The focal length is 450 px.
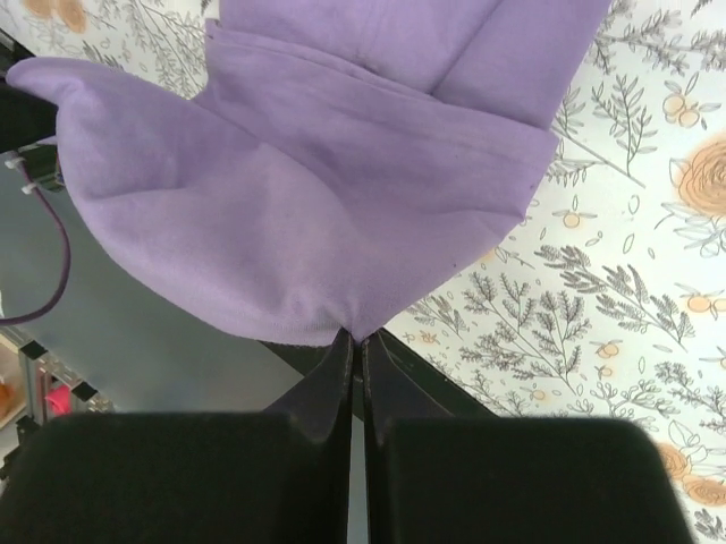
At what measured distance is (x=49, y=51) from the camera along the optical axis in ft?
1.25

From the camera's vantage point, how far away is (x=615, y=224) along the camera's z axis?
0.26 m

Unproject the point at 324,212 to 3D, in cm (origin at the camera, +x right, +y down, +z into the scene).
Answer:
(-1.6, -2.7, 18.6)

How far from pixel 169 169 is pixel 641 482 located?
20.7 centimetres

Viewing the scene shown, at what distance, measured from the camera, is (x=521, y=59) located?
0.23 metres

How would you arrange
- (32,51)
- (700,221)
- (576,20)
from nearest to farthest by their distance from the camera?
(576,20) < (700,221) < (32,51)

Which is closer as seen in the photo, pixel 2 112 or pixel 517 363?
pixel 2 112

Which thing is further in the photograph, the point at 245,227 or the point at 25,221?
the point at 25,221

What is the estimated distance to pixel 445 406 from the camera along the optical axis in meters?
0.40

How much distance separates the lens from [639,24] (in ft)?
0.69

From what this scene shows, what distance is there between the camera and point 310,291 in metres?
0.15

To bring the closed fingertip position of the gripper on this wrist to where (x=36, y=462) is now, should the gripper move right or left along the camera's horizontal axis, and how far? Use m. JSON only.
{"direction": "left", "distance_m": 0.022}

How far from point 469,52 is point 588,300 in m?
0.17

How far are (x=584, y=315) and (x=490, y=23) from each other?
0.626 feet

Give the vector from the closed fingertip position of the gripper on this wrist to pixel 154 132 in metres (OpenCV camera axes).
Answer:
(-0.095, -0.086, 0.054)

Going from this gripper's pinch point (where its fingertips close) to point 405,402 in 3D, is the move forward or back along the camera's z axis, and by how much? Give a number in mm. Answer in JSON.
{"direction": "back", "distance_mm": 67}

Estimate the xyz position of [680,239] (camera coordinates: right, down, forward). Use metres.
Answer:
(0.179, -0.021, 0.250)

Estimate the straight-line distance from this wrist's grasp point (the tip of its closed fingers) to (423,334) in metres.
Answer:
0.22

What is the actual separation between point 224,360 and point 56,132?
35.3cm

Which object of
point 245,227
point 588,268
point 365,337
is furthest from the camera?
point 588,268

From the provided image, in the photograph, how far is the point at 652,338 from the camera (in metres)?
0.29

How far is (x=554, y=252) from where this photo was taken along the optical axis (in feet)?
0.93

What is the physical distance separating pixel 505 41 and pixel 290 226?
0.501 ft

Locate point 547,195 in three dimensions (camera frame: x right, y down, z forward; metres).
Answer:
(0.111, -0.049, 0.268)

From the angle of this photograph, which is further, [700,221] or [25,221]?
[25,221]

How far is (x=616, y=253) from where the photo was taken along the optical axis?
0.27m

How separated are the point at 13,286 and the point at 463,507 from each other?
0.82 m
